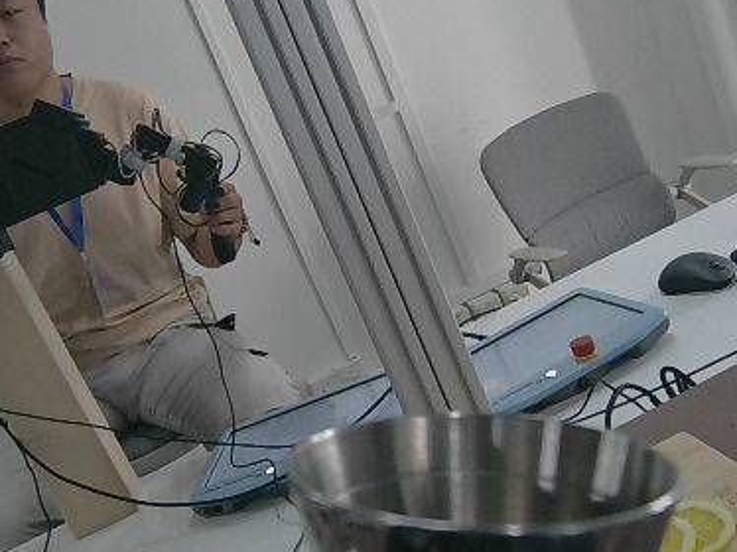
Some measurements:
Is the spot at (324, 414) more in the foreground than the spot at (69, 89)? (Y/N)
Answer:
Y
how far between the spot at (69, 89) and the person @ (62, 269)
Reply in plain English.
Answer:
A straight line from the spot at (69, 89) to the person @ (62, 269) would be 1.1 feet long.
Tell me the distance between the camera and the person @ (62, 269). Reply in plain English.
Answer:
The camera's distance to the person @ (62, 269) comes out to 5.5 feet.
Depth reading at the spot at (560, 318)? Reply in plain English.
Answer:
Seen from the camera, the spot at (560, 318) lies at a depth of 4.0 feet.
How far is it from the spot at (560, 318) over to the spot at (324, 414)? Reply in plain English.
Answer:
The straight-line distance between the spot at (560, 318) and the spot at (324, 414) is 1.1 feet.
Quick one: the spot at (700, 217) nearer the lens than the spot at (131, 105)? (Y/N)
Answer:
Y
